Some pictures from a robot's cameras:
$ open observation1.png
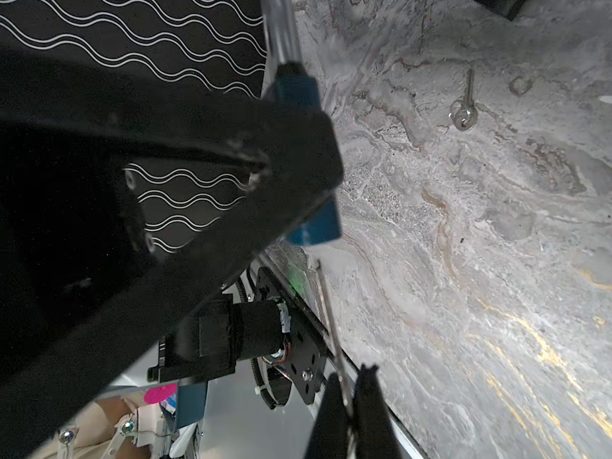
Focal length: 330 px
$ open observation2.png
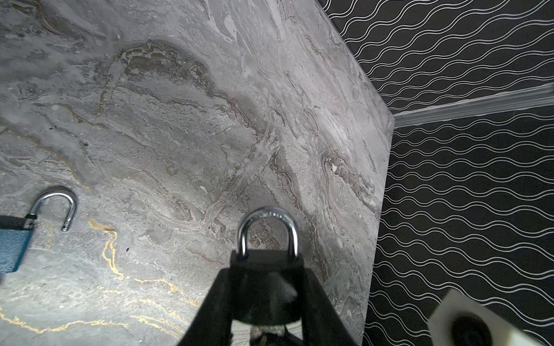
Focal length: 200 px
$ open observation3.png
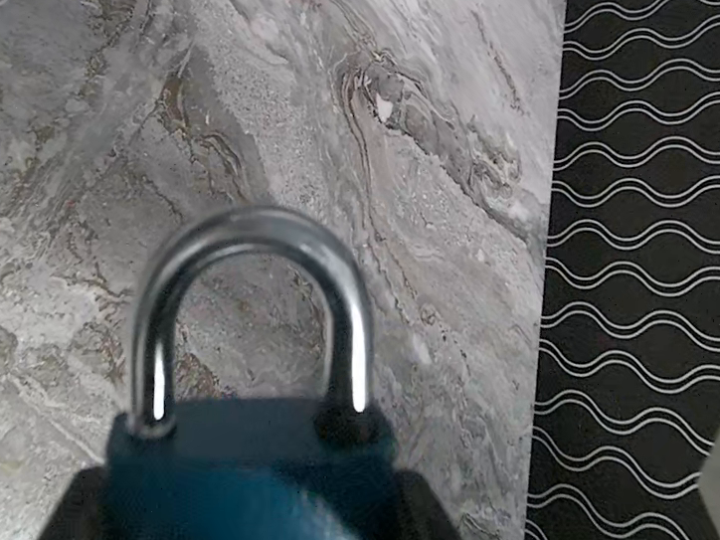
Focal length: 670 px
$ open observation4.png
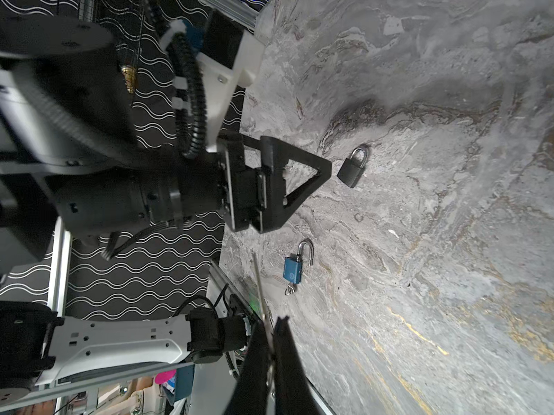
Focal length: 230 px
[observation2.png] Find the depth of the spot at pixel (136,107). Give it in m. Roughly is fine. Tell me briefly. 0.23 m.
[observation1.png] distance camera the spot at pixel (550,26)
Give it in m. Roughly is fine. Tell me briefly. Maybe 0.16 m.
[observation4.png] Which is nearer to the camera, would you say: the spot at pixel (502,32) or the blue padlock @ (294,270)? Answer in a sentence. The spot at pixel (502,32) is closer.
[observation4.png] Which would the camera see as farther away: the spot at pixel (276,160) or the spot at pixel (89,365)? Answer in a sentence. The spot at pixel (89,365) is farther.
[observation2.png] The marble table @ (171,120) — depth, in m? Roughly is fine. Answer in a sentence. Its depth is about 0.26 m.
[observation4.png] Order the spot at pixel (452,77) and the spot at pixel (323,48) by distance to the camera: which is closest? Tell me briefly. Should be the spot at pixel (452,77).
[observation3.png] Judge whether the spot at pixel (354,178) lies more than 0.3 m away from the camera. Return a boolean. True
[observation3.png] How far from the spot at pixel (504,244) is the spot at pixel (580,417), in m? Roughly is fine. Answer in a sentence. It comes to 0.19 m.
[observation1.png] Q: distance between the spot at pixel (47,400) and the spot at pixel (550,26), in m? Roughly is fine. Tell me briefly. Looks like 0.24 m.
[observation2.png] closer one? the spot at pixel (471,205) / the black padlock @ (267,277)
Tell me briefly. Looks like the black padlock @ (267,277).
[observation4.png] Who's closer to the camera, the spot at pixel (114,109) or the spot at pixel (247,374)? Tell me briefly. The spot at pixel (247,374), I think.
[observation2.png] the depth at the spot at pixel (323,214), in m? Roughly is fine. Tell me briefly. About 0.48 m from the camera.
